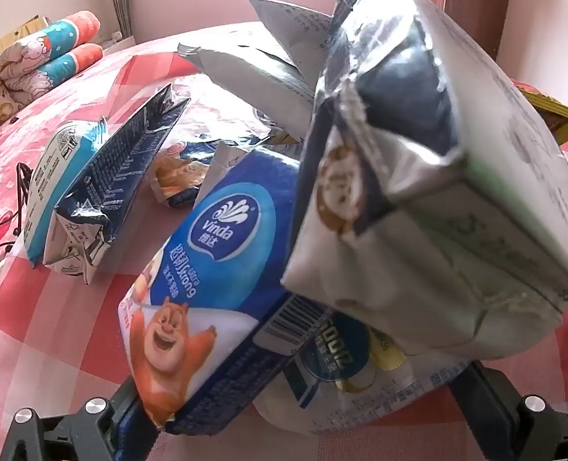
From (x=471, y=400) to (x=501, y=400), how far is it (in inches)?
0.56

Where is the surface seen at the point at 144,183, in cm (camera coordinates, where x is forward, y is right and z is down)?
(19.1, -9.5, -3.3)

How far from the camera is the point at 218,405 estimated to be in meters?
0.069

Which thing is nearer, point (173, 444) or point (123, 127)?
point (173, 444)

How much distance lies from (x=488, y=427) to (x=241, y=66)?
183 mm

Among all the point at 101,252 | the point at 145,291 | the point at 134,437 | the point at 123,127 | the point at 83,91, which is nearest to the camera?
the point at 134,437

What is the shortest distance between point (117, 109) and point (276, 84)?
0.286m

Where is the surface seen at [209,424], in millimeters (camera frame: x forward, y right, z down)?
(72, -23, 54)

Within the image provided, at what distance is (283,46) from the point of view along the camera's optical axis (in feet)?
0.381

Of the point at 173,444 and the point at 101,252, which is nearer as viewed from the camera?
the point at 173,444

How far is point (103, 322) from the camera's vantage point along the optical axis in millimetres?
126

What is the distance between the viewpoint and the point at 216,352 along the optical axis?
0.064 m

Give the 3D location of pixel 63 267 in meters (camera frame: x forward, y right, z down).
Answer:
(0.125, -0.114, 0.016)

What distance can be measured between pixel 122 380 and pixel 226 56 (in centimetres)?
16.8

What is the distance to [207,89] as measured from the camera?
293 millimetres

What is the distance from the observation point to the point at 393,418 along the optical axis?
89 mm

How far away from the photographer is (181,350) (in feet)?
0.220

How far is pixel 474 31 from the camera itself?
3.172ft

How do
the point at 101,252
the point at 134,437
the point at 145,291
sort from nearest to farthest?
the point at 134,437 → the point at 145,291 → the point at 101,252

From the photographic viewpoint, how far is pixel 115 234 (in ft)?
0.367

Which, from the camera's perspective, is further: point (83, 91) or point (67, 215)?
point (83, 91)

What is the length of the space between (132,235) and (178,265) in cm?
10.1

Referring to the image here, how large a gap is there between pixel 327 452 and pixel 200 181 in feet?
0.488
